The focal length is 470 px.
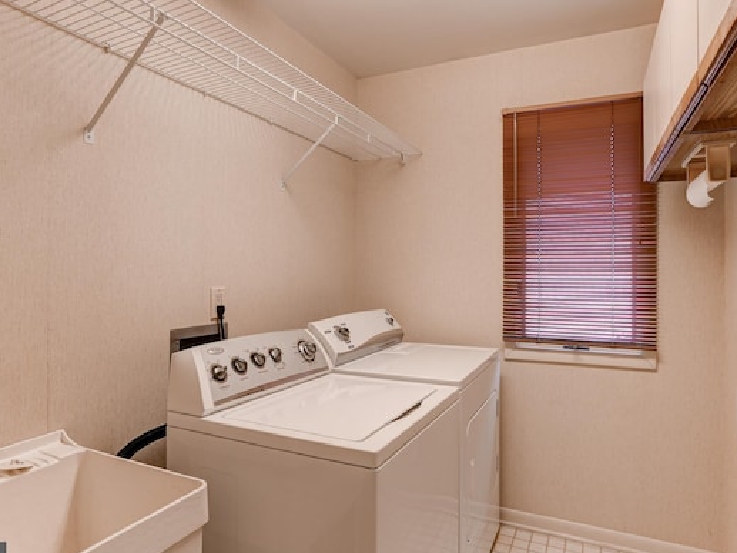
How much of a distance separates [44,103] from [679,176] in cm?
240

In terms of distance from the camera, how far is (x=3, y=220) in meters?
1.18

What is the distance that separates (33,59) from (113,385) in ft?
3.11

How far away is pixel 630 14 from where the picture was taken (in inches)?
86.8

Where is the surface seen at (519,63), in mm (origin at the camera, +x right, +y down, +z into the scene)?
(819, -1158, 2554)

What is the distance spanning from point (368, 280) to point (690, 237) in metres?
1.69

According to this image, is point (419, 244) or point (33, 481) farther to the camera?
point (419, 244)

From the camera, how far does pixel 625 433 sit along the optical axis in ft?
7.79

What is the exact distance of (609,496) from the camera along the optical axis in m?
2.40

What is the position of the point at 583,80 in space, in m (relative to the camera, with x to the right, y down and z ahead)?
(1.11, -1.01, 2.43)

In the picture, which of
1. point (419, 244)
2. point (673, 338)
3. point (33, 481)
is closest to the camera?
point (33, 481)

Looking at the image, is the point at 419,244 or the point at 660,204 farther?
the point at 419,244

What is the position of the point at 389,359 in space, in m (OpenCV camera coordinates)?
(0.10, 0.39, 2.19)

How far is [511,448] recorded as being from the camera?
8.48ft

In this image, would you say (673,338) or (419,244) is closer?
(673,338)

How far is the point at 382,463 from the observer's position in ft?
3.74

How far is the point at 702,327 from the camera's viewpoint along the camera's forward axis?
2244 mm

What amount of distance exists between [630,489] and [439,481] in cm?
141

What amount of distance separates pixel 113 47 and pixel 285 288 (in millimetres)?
1195

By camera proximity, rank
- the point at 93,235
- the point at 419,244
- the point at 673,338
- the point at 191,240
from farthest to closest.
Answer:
the point at 419,244 → the point at 673,338 → the point at 191,240 → the point at 93,235

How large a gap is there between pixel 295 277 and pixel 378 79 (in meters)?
1.41

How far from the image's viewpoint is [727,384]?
7.03 ft

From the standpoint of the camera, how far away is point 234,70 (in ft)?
5.21
